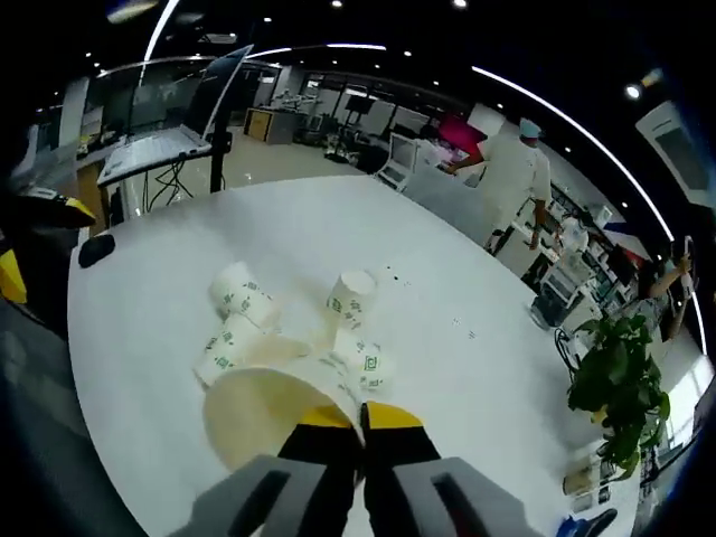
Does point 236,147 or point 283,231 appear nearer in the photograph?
point 283,231

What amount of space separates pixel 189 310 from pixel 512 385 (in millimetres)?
602

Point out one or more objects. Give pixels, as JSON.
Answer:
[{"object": "paper cup", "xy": [274, 402]}]

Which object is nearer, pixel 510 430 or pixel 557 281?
pixel 510 430

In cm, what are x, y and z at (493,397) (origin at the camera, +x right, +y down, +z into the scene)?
(24.9, 20.6, 34.5)

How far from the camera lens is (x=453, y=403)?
0.315 meters

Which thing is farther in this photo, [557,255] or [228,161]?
[228,161]

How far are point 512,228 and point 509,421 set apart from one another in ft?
7.798

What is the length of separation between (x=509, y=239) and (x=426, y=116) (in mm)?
3516

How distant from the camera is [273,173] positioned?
261.8cm

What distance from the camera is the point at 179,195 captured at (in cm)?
162.8

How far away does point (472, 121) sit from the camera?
10.404ft

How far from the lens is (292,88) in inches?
159.19

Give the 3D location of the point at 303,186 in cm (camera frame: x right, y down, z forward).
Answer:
(-18.5, -33.6, 73.1)

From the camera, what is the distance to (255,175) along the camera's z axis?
2.442m

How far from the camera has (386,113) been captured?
13.350ft

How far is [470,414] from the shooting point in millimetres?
306

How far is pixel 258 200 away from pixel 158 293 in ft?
1.265
